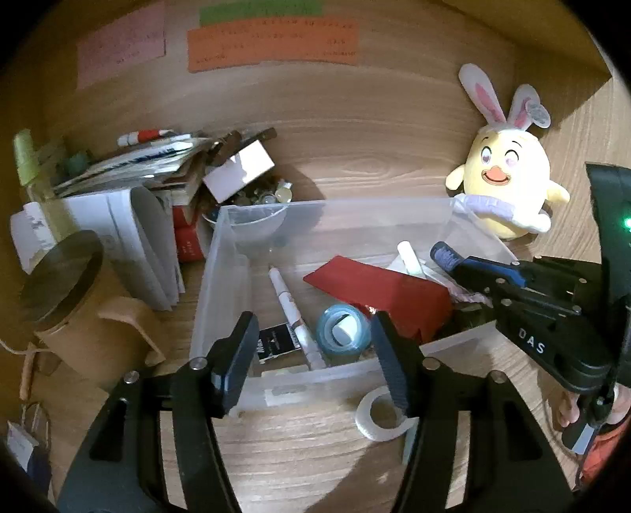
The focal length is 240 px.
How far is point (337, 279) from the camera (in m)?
0.224
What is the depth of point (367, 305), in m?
0.181
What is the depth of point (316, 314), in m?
0.215
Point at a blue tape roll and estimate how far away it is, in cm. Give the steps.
Position in the image: (343, 328)
Endpoints: (343, 303), (343, 355)
Apparent size = 355 - 303 = 52 px
True size: about 3.8 cm
Depth = focal length * true size / apparent size = 240 * 3.8 / 52 = 17.5 cm
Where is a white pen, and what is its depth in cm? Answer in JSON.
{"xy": [292, 312], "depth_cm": 19.1}
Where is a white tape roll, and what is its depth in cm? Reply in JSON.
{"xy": [381, 414], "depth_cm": 14.6}
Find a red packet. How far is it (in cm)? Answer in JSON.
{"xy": [387, 292], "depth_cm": 18.9}
